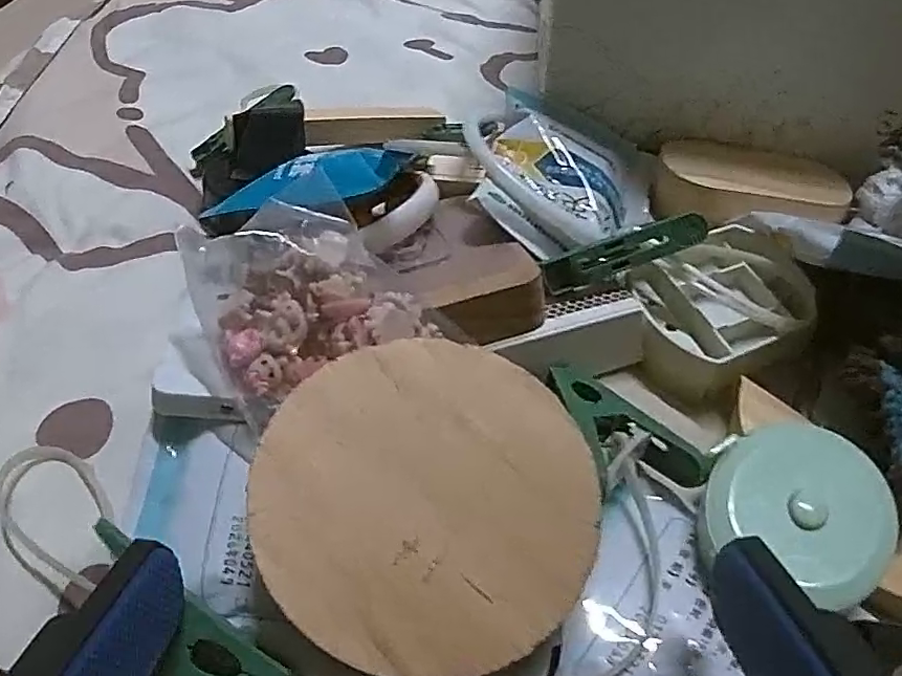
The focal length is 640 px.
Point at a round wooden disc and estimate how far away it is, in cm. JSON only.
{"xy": [424, 510], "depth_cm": 11.3}
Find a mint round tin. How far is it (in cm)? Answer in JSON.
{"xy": [801, 521], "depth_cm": 12.1}
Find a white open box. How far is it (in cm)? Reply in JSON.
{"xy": [796, 23], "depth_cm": 19.1}
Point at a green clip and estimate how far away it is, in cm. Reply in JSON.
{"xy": [220, 657], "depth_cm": 10.9}
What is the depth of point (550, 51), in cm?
22.4
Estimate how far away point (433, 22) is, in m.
0.379
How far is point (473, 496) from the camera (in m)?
0.115
